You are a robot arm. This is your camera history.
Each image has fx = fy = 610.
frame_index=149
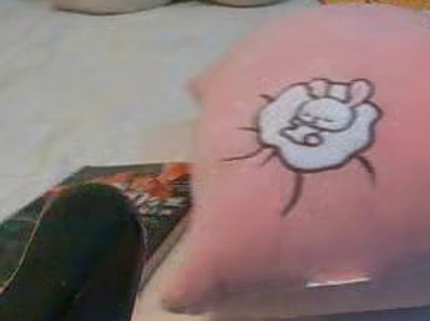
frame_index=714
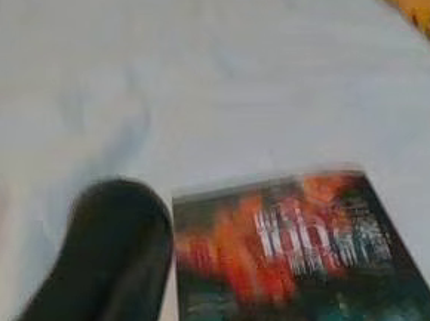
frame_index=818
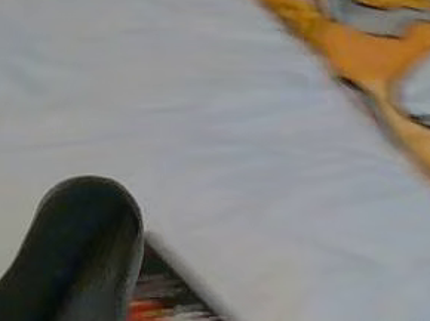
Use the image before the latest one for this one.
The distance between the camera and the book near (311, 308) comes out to 32 centimeters.
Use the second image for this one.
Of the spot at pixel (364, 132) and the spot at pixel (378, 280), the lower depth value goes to the spot at pixel (378, 280).
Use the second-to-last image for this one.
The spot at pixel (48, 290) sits 7 centimeters from the camera.
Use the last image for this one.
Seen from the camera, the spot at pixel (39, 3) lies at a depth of 62 centimeters.
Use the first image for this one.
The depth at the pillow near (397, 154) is 29 centimeters.
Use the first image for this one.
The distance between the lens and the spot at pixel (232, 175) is 32 centimeters.
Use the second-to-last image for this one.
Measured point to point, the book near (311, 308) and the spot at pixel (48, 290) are 26 centimeters apart.
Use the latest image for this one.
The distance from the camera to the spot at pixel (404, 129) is 43 centimeters.
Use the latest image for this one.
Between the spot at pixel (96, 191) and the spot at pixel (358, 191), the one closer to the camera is the spot at pixel (96, 191).
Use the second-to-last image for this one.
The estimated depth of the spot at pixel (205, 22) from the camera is 76 centimeters.
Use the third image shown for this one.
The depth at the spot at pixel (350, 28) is 57 centimeters.
